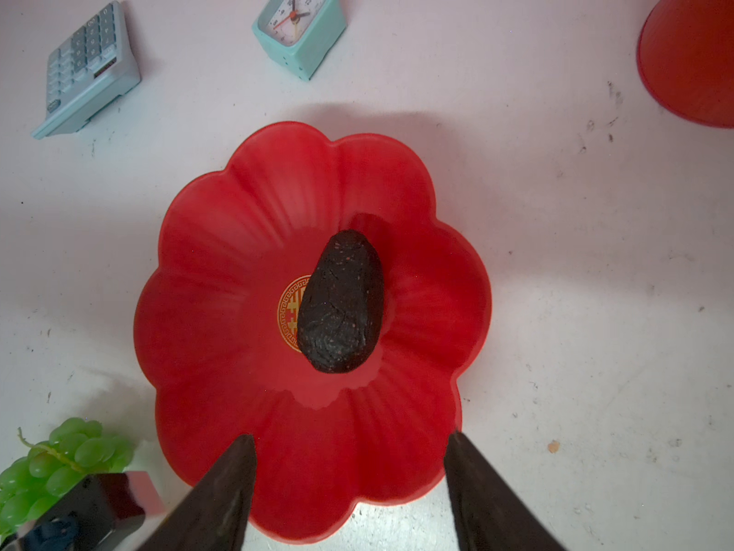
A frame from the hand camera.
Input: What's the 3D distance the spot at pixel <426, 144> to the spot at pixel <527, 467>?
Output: 22.4 cm.
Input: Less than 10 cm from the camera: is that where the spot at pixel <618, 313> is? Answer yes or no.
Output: No.
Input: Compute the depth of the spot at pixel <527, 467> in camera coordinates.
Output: 20.5 cm.
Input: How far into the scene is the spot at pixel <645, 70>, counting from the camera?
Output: 21.2 cm.
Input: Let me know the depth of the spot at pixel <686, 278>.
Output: 19.7 cm.
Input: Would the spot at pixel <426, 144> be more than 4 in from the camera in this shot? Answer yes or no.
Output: Yes.
